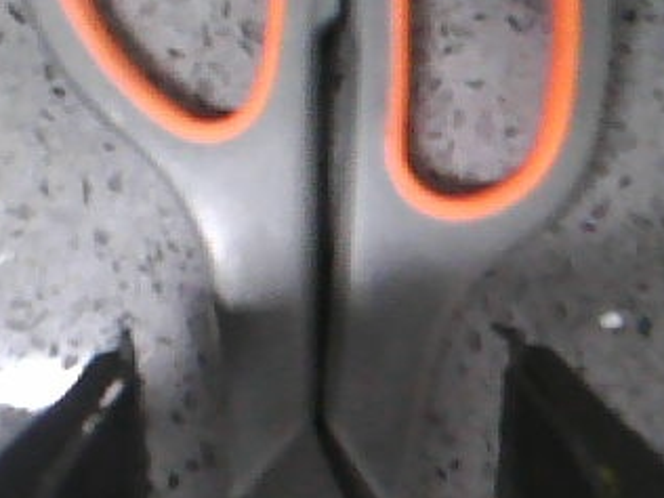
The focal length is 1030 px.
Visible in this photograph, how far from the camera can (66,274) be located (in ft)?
0.475

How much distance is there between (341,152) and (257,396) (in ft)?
0.110

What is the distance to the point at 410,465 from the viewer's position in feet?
0.456

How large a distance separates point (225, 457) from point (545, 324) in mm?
47

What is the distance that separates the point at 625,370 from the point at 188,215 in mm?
63

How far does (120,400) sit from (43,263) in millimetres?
47

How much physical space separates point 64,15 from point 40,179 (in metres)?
0.024

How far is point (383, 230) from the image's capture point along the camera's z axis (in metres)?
0.133

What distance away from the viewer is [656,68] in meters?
0.142

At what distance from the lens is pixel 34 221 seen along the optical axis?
5.69 inches

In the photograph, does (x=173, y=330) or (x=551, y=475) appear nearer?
(x=551, y=475)

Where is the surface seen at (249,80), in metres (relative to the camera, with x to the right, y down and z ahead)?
(-0.011, -0.023, 0.139)

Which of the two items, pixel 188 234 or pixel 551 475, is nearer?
pixel 551 475

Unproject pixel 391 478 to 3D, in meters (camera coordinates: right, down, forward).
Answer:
(0.008, 0.029, 0.139)

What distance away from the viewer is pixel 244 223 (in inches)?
5.28

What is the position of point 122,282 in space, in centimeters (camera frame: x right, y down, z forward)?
(-2.9, 0.5, 14.5)

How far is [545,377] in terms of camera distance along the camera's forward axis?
0.102m

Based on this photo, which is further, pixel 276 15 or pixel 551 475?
pixel 276 15

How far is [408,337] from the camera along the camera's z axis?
0.135 metres

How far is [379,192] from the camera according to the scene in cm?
13.3

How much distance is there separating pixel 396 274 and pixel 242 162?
0.024 meters
